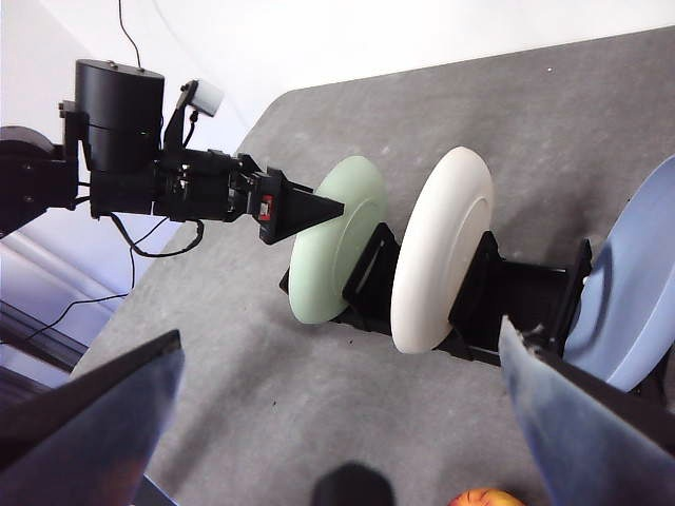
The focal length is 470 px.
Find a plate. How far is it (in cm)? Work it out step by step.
Position in the image: (329, 248)
Edge pixels: (300, 321), (368, 160)
Span in pixels = √((368 − 300)² + (321 − 160)²) = 175 px
True span ≈ 18.6 cm
Depth = focal length × true span ÷ span in pixels = 470 × 18.6 ÷ 175 = 50.0 cm
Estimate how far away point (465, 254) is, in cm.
42.8
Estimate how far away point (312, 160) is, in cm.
87.6
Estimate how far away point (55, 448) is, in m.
0.08
